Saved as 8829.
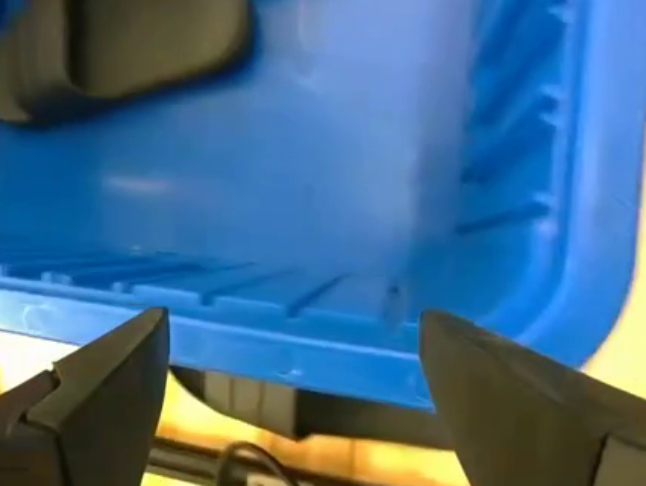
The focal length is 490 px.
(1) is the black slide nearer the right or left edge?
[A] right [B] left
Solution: [B]
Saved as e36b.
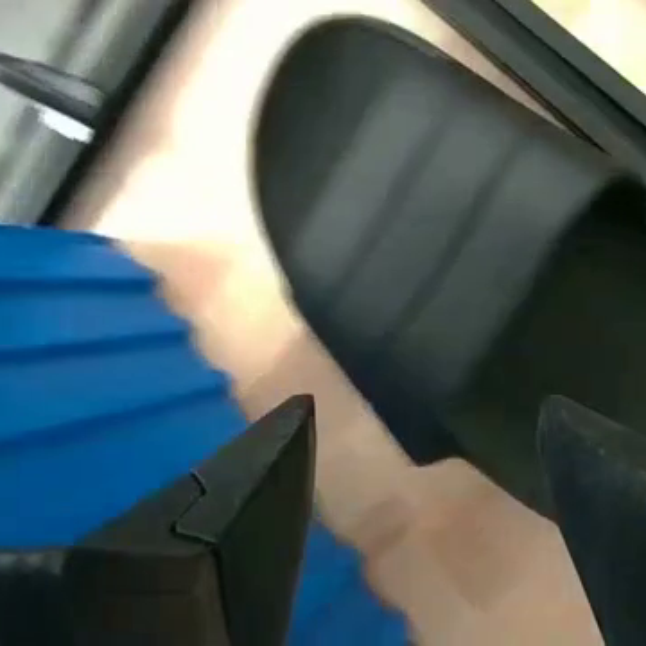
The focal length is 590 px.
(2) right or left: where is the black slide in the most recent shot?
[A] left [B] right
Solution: [B]
